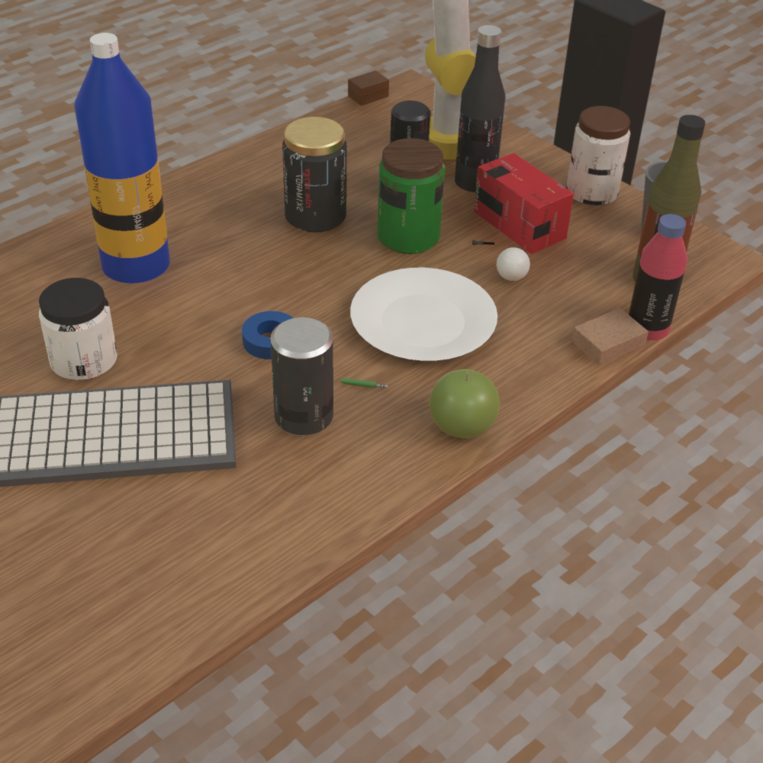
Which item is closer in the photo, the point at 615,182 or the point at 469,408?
the point at 469,408

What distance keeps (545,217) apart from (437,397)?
38.0 centimetres

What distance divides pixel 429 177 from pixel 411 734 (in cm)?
95.3

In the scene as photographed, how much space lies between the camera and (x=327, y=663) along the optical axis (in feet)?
6.612

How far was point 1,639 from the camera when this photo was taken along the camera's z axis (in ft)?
3.549

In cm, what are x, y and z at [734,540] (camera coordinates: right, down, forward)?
(68.1, 30.7, 224.4)

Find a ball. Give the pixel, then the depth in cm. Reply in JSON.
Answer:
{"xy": [513, 264], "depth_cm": 147.5}

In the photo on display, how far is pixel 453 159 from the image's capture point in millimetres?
1715

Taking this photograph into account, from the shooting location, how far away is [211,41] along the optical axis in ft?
12.186

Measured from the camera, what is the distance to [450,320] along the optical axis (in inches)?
56.57

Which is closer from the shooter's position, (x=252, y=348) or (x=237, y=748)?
(x=252, y=348)

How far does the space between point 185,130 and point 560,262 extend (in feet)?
6.633

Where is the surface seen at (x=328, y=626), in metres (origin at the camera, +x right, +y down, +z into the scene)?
(-0.095, 0.437, 2.072)

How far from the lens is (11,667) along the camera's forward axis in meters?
1.060

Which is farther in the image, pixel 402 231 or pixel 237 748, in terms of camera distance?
pixel 237 748

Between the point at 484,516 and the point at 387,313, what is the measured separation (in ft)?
3.017

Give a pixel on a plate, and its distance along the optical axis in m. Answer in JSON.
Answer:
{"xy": [423, 313], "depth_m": 1.444}

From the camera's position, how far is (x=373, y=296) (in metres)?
1.454

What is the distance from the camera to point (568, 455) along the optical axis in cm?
240.0
